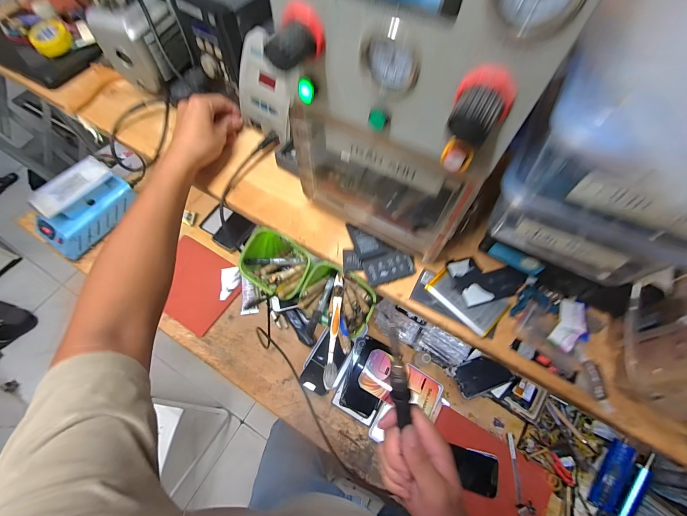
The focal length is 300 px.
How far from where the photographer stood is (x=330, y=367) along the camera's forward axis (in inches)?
14.85

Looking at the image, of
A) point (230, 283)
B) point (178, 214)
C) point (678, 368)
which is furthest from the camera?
point (230, 283)

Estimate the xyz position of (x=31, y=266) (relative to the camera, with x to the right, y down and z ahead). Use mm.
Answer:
(-1617, 45, 1572)

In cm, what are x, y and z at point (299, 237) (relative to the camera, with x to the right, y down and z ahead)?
(-6.2, -2.9, 43.4)

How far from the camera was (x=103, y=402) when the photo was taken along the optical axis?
253 millimetres

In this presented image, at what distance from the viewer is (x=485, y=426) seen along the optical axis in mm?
661

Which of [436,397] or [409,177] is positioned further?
[436,397]

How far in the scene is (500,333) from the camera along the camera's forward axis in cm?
37.4

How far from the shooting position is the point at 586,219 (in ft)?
0.79

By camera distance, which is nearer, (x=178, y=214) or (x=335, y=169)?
(x=178, y=214)

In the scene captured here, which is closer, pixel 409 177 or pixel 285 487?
pixel 409 177

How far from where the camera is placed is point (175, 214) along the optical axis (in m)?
0.41

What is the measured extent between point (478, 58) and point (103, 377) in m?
0.39

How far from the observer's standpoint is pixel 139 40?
1.479ft

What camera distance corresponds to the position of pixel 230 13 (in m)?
0.40

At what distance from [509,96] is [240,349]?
2.365ft

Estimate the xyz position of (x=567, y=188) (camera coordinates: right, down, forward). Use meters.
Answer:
(0.164, -0.051, 0.223)

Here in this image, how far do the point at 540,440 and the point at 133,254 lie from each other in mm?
806

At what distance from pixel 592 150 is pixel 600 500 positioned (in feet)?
2.39

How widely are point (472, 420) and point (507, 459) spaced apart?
0.287 ft

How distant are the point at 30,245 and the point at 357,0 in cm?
224.6

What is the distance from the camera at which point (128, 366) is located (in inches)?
11.51

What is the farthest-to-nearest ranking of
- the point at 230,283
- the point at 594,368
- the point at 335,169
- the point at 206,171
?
1. the point at 230,283
2. the point at 335,169
3. the point at 206,171
4. the point at 594,368
